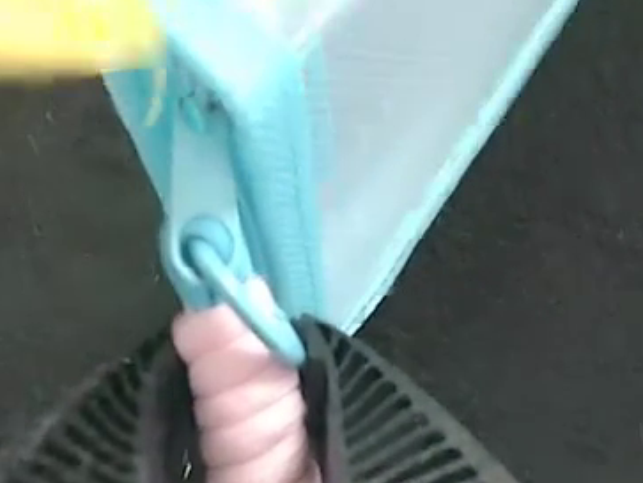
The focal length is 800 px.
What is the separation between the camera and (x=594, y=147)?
232 millimetres

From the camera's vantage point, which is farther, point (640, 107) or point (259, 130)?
point (640, 107)

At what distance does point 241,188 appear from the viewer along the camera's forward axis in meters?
0.114

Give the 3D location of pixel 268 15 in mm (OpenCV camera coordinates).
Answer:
(-7, -29, 103)

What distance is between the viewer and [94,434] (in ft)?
0.315

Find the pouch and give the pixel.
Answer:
(450, 18)

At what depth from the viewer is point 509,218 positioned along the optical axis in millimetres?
220

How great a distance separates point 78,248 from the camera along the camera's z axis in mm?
192

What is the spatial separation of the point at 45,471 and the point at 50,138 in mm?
124

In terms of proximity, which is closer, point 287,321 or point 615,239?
point 287,321

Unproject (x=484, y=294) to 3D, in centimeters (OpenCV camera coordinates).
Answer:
(4.3, 1.4, 21.3)

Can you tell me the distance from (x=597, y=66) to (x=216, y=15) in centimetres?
16.9

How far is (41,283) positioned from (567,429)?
0.444 feet

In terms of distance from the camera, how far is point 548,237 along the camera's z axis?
0.222 meters

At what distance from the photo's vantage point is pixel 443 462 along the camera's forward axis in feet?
0.308

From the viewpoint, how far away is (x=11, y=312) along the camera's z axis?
185 mm
